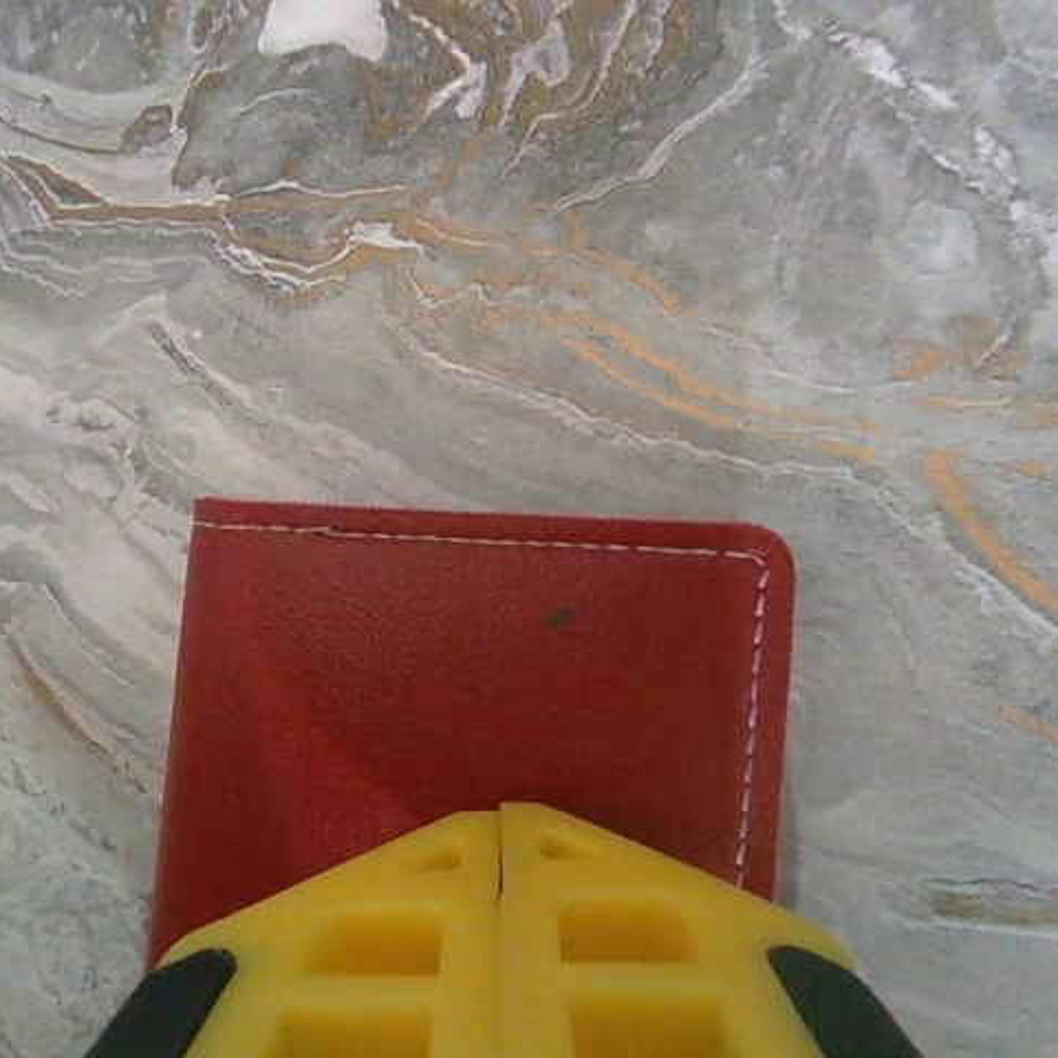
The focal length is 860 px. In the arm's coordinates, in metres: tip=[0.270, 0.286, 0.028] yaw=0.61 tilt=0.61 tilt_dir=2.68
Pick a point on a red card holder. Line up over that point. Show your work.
Red card holder: at (466, 684)
Going straight down, the gripper lands at: (541, 819)
Gap right in the picture ≈ -0.004 m
Gap up in the picture ≈ 0.019 m
Picture right, in the arm's axes = (cos(yaw), sin(yaw)) = (cos(0.61), sin(0.61)) = (0.820, 0.573)
Picture up, in the arm's axes = (-sin(yaw), cos(yaw)) = (-0.573, 0.820)
Move = gap right × picture right + gap up × picture up = -0.004 × (0.820, 0.573) + 0.019 × (-0.573, 0.820) = (-0.014, 0.013) m
Goal = tip + move = (0.270, 0.286) + (-0.014, 0.013) = (0.256, 0.299) m
Distance to move = √((-0.014)² + 0.013²) = 0.019 m
Lined up to begin with (within 0.02 m)? 0.019 < 0.02, so yes
